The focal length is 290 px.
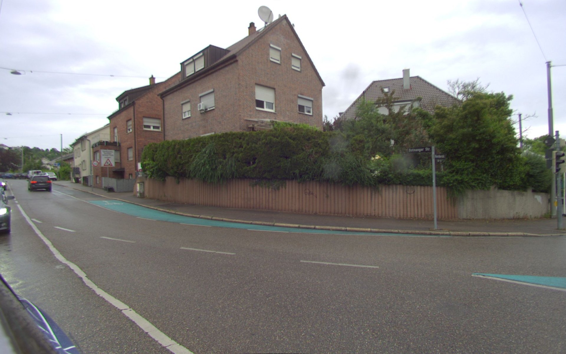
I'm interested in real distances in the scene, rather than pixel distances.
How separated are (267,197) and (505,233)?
9789 mm

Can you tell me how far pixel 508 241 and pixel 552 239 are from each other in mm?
1794

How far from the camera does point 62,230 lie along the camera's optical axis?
930 cm

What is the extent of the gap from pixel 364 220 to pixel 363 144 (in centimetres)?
352

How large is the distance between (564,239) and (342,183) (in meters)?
7.84

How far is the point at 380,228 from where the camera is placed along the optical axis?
10447mm

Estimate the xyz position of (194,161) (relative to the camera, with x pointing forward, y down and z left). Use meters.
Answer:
(16.41, -0.79, 4.69)

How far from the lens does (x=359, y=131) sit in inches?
635

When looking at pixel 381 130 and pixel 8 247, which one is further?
pixel 381 130

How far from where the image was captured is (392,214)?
46.5 feet

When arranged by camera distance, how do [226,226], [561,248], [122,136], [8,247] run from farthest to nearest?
1. [122,136]
2. [226,226]
3. [561,248]
4. [8,247]

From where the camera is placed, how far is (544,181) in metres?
15.9

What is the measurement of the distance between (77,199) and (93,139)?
13.8 metres

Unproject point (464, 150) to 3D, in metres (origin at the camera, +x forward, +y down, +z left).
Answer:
(13.71, -1.17, -8.66)

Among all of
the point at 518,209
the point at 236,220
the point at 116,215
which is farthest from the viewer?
the point at 518,209

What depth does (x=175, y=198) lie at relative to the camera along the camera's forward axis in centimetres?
1865

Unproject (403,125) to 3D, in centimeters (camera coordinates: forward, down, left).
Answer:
(2375, -395, -1006)

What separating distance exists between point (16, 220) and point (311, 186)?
12296mm

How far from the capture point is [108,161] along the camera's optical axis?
28701 mm

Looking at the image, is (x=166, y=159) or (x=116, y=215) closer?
(x=116, y=215)

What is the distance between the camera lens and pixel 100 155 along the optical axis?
27.9m

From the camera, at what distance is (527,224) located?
42.5 ft

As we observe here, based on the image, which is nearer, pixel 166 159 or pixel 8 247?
pixel 8 247
